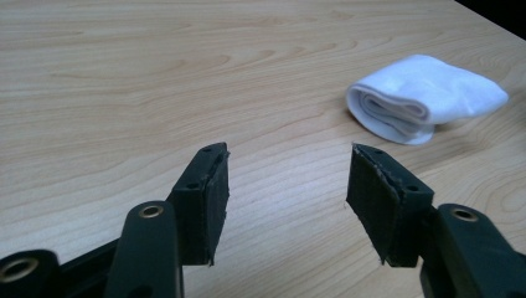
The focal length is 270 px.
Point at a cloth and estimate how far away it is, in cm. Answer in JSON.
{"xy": [422, 93], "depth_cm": 19.5}
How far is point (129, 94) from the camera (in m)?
0.20
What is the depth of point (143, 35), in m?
0.25
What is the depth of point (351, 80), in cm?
27.2
